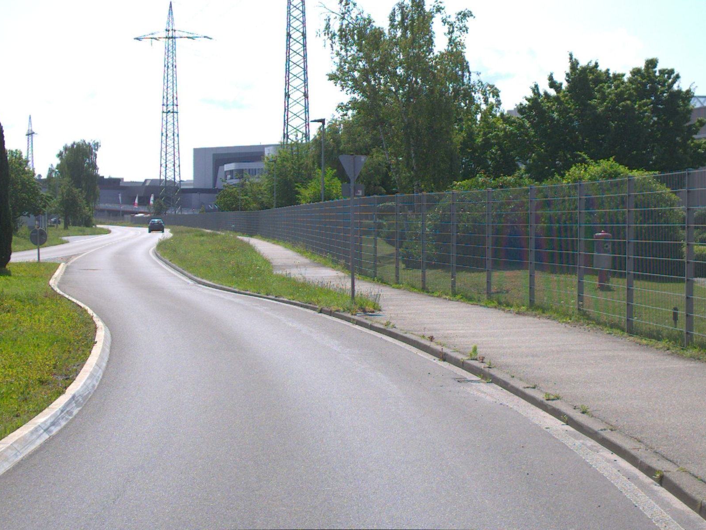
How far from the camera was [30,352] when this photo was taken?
16.5 m

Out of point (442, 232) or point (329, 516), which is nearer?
point (329, 516)

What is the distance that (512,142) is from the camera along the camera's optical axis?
253 feet

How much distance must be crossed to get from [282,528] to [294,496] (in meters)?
0.88

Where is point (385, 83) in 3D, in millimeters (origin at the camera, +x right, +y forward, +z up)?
(1068, 50080, 5976)

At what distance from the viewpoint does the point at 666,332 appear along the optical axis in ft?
61.4

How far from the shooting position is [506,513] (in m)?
8.46

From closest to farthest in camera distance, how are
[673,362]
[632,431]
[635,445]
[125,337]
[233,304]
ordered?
[635,445] → [632,431] → [673,362] → [125,337] → [233,304]

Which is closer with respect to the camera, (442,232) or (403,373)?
(403,373)

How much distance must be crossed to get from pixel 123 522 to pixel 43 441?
2.70 metres

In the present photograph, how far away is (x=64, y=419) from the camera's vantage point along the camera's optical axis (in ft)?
37.9

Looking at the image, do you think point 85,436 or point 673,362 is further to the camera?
point 673,362

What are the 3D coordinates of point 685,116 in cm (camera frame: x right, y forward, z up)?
(1447, 6602, 643)

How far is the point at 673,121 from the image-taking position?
6625 cm

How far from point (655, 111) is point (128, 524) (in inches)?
2320

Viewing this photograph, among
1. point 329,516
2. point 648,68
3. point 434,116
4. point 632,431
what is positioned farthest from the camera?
point 648,68

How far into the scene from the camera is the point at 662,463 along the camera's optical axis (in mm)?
9885

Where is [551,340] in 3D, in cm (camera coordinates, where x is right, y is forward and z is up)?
(257, 1959, -98)

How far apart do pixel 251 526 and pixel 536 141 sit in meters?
59.3

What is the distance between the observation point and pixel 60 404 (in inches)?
486

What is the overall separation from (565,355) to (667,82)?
51431 millimetres

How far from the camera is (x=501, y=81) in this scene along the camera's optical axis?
48.1 m

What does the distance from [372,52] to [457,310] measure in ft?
82.4
